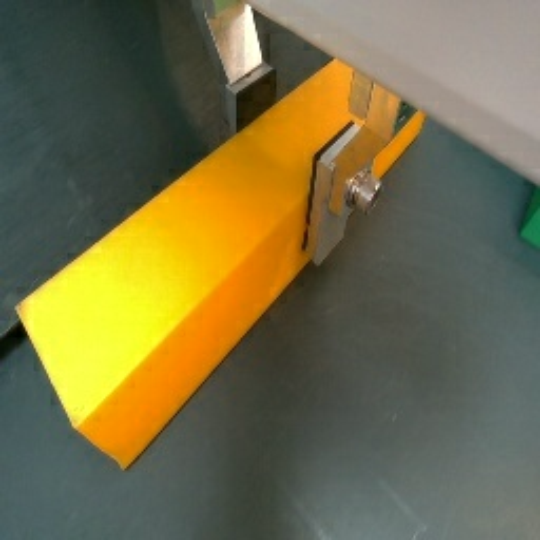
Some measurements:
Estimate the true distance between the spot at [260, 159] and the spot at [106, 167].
About 6.9 centimetres

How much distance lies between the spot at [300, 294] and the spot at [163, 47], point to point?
About 10.7 centimetres

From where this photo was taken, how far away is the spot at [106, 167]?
About 14.2 centimetres

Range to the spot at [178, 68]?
About 15.8 centimetres

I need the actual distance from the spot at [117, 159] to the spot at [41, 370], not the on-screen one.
About 7.1 centimetres

